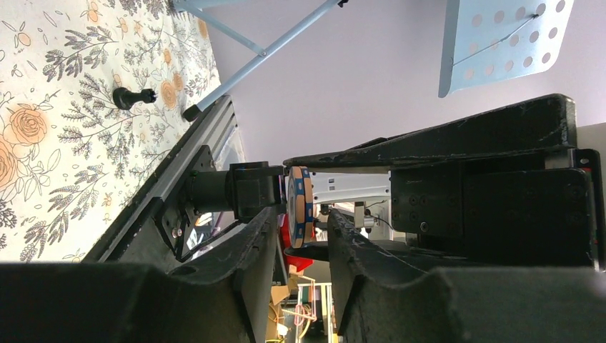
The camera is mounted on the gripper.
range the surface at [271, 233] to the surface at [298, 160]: 54 mm
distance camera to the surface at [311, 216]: 151 mm
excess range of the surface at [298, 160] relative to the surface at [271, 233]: 44 mm
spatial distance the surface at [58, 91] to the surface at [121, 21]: 134 mm
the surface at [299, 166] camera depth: 154 mm
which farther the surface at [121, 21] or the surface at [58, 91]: the surface at [121, 21]
